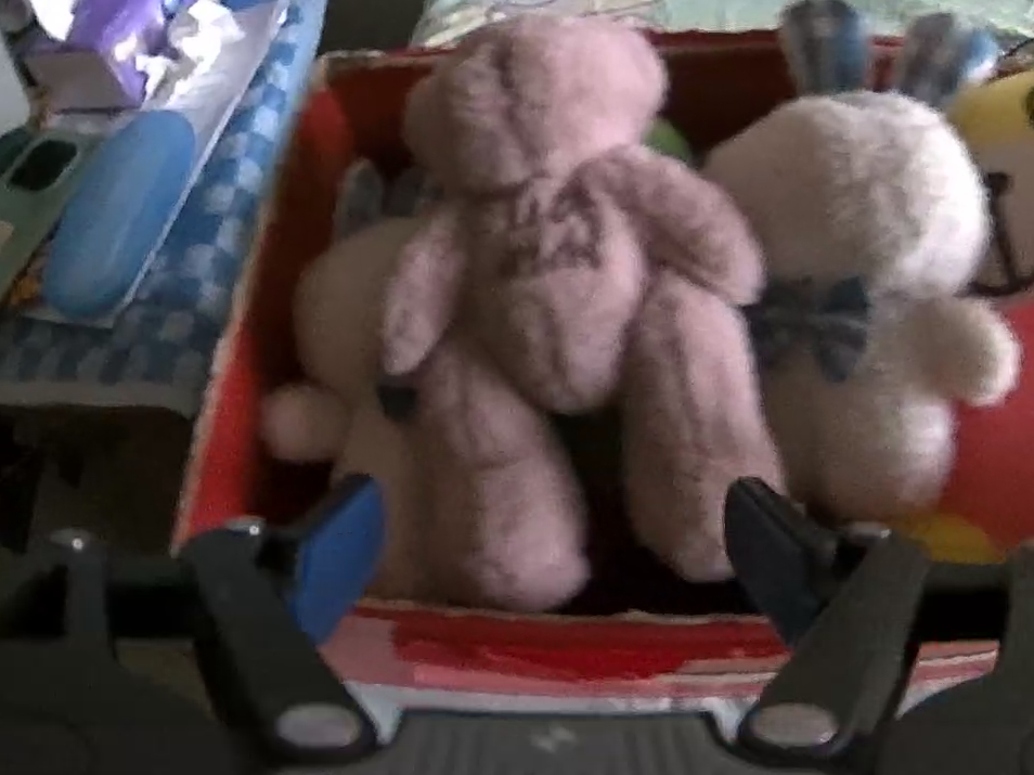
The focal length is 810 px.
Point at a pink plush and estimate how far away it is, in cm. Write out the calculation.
Location: (579, 271)
Endpoints: (383, 325), (756, 295)
Size in pixels = sqrt((756 - 383)^2 + (325 - 295)^2) = 374 px
Actual size: about 9.2 cm
Distance from the camera = focal length * actual size / size in pixels = 810 * 9.2 / 374 = 19.9 cm
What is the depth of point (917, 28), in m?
0.237
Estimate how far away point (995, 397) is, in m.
0.187
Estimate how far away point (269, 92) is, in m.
0.494
